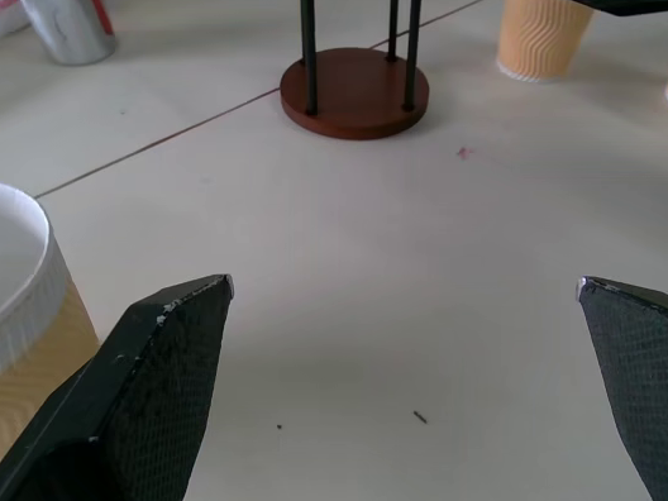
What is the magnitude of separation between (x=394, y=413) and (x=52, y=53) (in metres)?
0.339

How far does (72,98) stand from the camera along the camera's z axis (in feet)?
1.093

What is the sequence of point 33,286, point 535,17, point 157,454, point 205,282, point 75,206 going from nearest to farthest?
point 157,454 < point 205,282 < point 33,286 < point 75,206 < point 535,17

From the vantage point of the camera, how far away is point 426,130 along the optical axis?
31.3cm

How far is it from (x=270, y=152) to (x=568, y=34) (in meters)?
0.214

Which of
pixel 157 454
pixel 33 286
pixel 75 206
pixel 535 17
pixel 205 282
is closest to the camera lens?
pixel 157 454

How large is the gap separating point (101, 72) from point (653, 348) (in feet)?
1.238

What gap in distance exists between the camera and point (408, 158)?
0.295 meters

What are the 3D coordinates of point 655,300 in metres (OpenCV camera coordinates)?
(0.052, 0.008, 0.077)

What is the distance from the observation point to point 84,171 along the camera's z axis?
28.3cm

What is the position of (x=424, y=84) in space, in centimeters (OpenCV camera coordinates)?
(6.1, -11.3, 33.5)

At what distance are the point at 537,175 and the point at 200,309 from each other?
252 millimetres

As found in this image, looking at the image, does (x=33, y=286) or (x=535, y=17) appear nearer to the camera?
(x=33, y=286)

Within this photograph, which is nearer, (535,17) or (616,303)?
(616,303)

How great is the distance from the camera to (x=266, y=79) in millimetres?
347

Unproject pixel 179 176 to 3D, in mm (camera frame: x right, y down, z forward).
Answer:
(-86, -41, 281)

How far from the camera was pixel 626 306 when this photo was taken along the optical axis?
0.268 feet

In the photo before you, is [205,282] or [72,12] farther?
[72,12]

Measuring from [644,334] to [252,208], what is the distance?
0.702 ft

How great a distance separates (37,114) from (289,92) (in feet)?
0.520

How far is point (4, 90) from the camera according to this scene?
0.339m

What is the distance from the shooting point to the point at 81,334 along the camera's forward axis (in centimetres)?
16.9

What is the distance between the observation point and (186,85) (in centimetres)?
34.2
